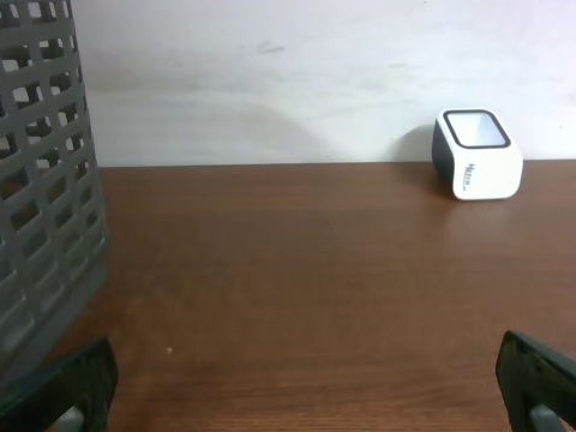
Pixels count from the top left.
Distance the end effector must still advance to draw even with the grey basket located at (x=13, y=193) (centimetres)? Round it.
16
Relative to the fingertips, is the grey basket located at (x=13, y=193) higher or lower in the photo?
higher
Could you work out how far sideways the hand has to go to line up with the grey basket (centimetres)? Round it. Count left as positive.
+19
